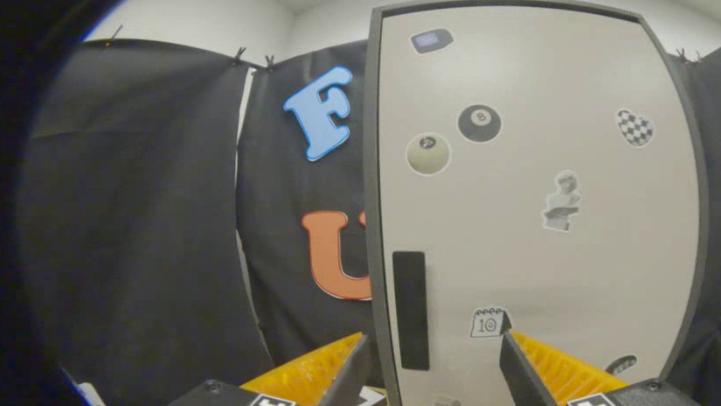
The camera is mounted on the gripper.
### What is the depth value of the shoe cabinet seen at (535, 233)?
9.3 in, roughly.

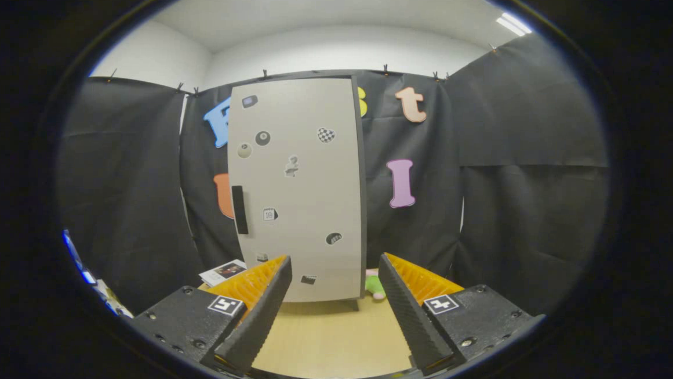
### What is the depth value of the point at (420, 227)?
39.1 in, roughly.

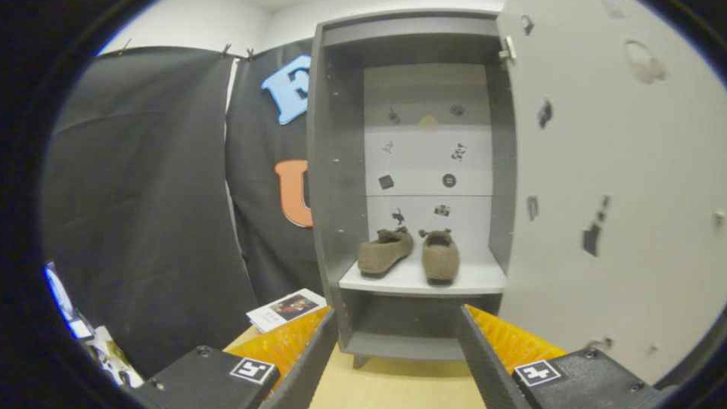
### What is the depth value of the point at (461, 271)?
19.5 in, roughly.

